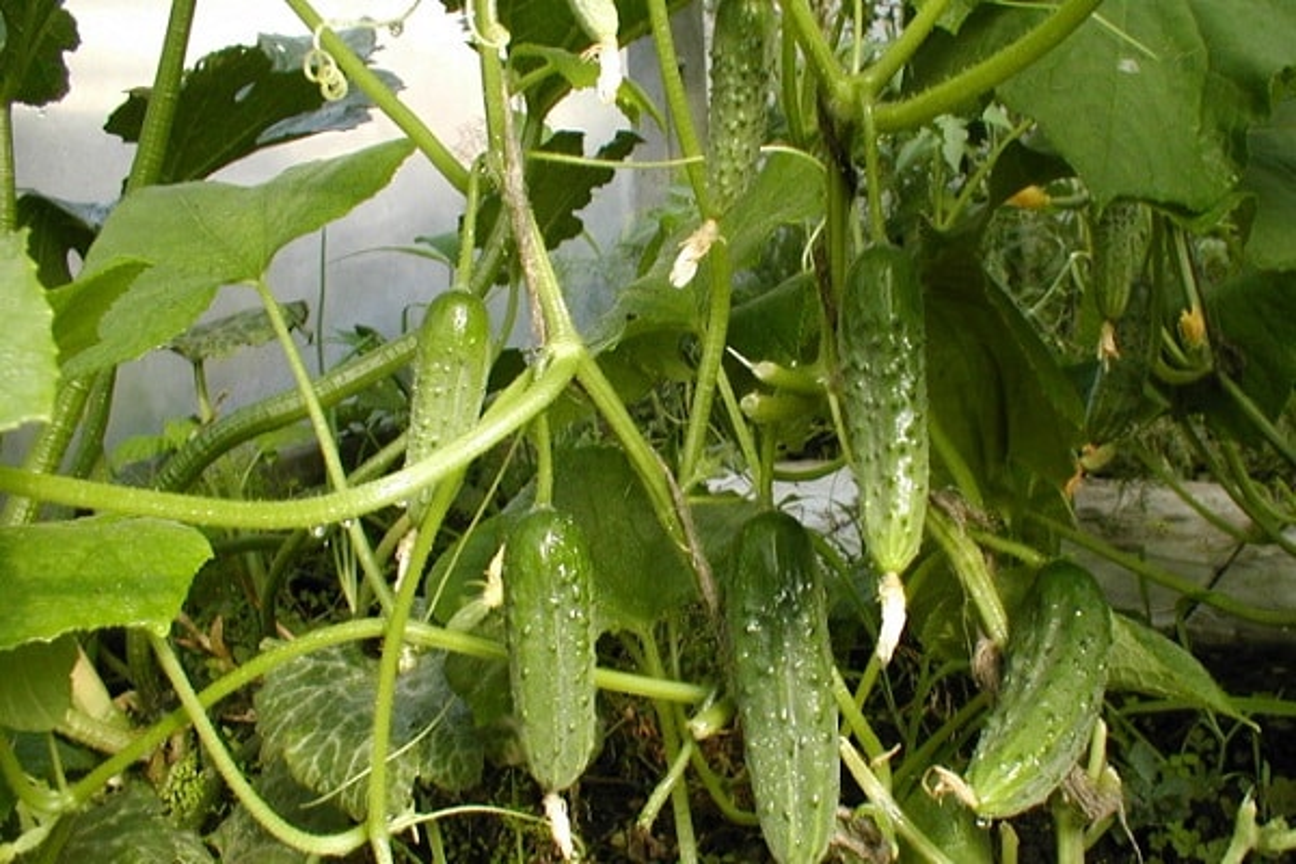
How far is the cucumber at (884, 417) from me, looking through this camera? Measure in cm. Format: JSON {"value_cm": 60.3}
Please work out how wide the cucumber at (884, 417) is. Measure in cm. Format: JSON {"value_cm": 2.4}
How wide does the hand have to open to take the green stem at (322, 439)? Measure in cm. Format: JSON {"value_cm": 0.5}
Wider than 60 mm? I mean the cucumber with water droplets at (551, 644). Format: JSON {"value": false}
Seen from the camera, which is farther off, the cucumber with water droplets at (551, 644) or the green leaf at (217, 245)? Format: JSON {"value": "green leaf"}
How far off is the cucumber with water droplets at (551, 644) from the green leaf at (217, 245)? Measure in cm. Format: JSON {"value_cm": 21.1}
